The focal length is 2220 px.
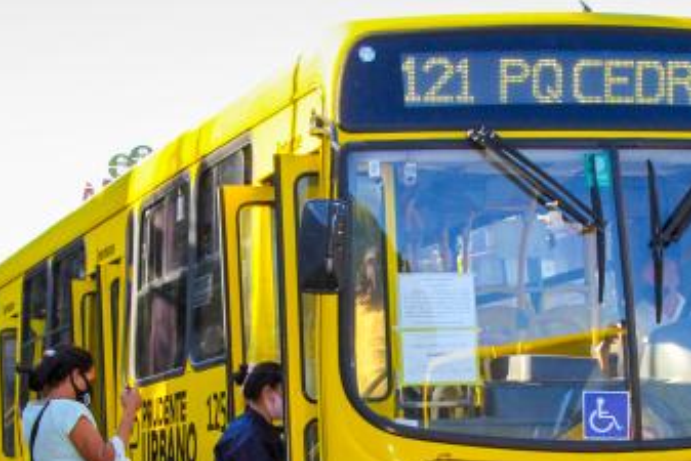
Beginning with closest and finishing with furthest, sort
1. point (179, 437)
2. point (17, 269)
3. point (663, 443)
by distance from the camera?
point (663, 443), point (179, 437), point (17, 269)

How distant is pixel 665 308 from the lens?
995 cm

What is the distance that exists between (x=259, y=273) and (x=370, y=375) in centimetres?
130

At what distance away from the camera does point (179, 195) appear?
12780 millimetres

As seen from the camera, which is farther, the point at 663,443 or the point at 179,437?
the point at 179,437

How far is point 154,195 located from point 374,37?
340 centimetres

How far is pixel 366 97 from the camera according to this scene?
401 inches

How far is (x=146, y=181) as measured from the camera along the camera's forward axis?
13710mm

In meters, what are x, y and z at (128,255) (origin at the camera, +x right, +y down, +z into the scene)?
(-1.35, 0.15, 13.90)

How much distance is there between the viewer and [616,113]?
33.8 ft

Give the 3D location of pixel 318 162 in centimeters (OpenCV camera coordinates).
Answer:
(-12, -31, 1019)

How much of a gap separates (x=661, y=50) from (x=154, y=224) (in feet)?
12.8

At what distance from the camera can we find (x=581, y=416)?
32.0 ft

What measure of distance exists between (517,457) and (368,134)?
64.6 inches

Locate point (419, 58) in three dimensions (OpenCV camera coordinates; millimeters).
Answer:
(343, -798, 10342)

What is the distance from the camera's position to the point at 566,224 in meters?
10.0

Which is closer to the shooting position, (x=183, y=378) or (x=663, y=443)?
(x=663, y=443)

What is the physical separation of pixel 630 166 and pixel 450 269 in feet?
3.35

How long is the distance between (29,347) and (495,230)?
815 centimetres

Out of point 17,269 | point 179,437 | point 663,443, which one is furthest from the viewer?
point 17,269

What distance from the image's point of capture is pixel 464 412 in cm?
974

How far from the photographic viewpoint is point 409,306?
9878 mm
